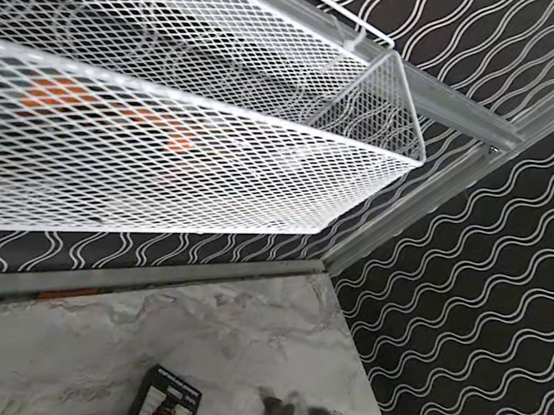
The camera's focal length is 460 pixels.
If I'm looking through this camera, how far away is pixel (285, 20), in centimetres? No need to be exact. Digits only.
29
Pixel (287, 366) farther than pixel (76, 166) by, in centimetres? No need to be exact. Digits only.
51
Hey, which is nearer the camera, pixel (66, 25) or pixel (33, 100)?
pixel (33, 100)
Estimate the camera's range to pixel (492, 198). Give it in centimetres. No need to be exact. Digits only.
74
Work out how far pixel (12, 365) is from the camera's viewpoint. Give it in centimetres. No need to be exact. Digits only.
47
